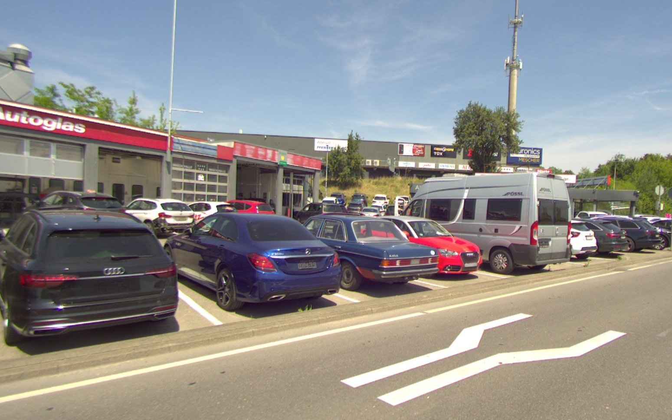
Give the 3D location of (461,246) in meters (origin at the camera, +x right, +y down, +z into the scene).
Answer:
(3.02, 0.84, 10.14)

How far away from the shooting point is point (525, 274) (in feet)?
33.6

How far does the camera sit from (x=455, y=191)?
12755 mm

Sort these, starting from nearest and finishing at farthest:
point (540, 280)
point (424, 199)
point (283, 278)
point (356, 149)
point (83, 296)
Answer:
point (83, 296), point (283, 278), point (540, 280), point (424, 199), point (356, 149)

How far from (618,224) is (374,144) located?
64.1 meters

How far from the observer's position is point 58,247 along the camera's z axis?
4.88 meters

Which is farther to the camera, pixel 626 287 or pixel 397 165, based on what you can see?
pixel 397 165

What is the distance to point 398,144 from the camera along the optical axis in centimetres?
7947

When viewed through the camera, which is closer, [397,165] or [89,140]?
[89,140]

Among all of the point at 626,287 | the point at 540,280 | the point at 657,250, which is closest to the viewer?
the point at 626,287

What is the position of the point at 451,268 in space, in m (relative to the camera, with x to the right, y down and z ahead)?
(2.75, 1.32, 9.99)

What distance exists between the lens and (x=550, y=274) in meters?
10.4

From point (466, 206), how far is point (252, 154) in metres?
18.3

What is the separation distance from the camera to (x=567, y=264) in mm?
13476

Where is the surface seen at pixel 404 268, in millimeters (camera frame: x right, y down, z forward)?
(1325, 1066, 8106)

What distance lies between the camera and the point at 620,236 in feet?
52.8

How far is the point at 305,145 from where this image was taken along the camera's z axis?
78855mm

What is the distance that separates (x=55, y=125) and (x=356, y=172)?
5148 cm

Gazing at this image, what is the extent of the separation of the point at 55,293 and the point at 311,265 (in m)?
3.23

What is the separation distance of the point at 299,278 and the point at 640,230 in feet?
57.5

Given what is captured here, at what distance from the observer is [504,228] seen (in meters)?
11.3

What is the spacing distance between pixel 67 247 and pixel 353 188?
208 ft

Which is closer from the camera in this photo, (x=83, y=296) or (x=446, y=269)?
(x=83, y=296)
